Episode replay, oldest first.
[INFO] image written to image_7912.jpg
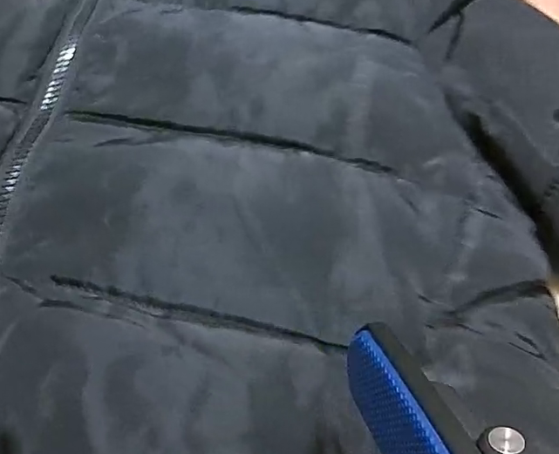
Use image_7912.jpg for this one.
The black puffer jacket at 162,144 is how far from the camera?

213 mm

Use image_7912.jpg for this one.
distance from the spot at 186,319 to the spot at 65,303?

42 mm

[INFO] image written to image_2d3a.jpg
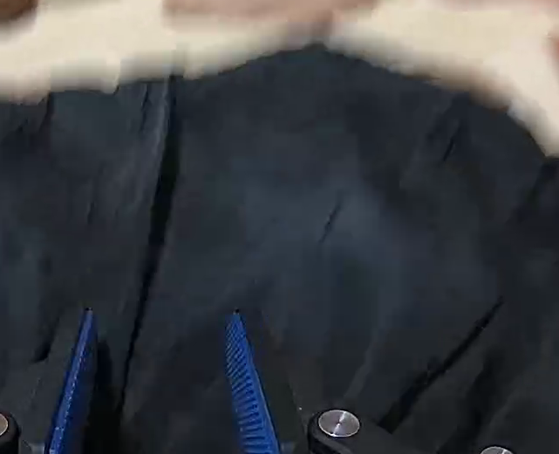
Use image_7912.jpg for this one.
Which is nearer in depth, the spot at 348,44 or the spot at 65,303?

the spot at 65,303

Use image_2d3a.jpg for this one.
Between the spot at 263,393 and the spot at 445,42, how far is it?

310 mm

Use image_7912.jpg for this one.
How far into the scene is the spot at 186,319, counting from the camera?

175 mm

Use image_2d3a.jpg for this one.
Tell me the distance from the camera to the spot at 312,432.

79 mm

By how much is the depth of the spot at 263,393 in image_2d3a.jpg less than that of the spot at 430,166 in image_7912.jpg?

141 mm

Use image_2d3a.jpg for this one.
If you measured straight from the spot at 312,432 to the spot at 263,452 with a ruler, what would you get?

8 mm

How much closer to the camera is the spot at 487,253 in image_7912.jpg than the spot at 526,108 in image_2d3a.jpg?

69 mm

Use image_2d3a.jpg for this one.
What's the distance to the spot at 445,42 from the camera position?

335 mm

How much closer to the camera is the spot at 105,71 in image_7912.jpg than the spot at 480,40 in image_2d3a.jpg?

102 mm

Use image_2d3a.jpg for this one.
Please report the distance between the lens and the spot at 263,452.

79 mm

